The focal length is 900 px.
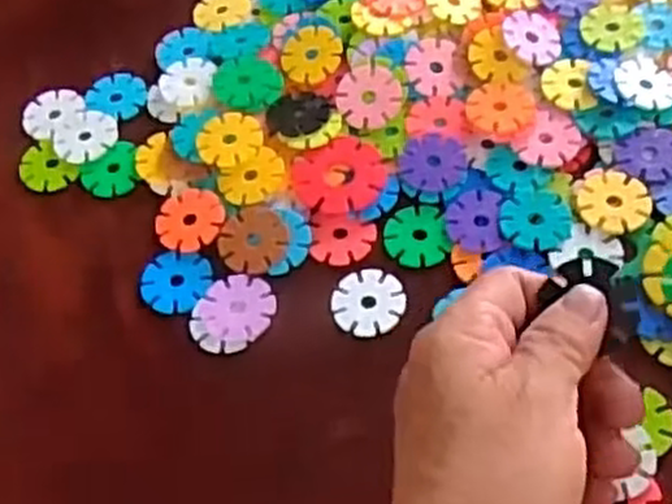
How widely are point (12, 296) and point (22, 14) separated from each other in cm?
17.8

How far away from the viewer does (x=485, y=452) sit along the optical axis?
0.236m

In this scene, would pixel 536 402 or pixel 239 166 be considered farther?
pixel 239 166

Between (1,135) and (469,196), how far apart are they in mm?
235

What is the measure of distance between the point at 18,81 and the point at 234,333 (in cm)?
19.4

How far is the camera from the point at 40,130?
0.458m

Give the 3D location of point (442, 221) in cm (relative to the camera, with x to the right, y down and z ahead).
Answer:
(4.8, -1.4, 40.7)

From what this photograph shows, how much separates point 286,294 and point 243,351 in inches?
1.24

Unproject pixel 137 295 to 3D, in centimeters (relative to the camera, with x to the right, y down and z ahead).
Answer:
(-8.9, 1.9, 40.6)

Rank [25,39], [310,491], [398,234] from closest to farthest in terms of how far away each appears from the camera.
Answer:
[310,491] < [398,234] < [25,39]

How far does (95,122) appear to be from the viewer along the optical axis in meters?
0.459

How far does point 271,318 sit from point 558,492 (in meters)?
0.178

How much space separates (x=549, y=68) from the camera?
1.437 ft

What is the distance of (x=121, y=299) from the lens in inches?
15.97

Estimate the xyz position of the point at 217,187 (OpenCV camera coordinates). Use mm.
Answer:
(-55, -30, 425)

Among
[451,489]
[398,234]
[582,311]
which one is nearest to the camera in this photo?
[451,489]

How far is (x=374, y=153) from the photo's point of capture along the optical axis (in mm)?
425

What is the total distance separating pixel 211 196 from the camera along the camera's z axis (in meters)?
0.423

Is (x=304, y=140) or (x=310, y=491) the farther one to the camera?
(x=304, y=140)

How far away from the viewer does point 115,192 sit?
437mm

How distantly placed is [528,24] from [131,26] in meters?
0.214

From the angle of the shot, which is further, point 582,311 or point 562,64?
point 562,64

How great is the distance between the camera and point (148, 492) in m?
0.356
